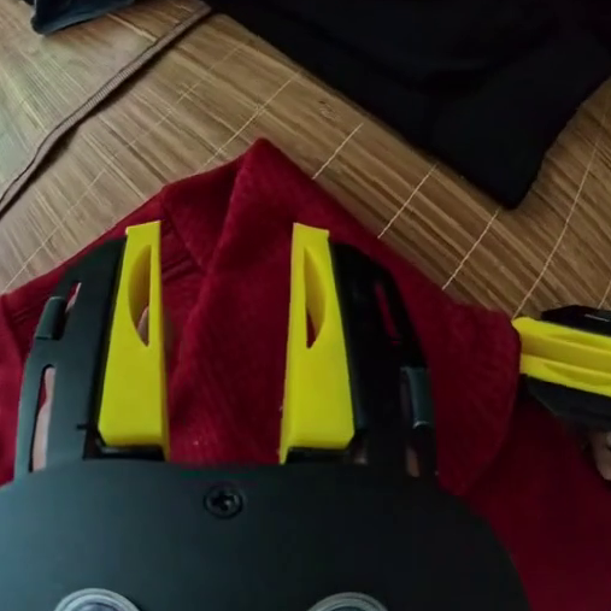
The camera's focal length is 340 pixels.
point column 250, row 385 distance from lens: 16.2 centimetres
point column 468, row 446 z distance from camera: 16.8 centimetres
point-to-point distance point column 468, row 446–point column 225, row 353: 13.6 centimetres
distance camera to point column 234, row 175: 17.4 centimetres
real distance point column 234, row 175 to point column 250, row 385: 11.1 centimetres
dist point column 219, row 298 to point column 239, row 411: 5.6 centimetres
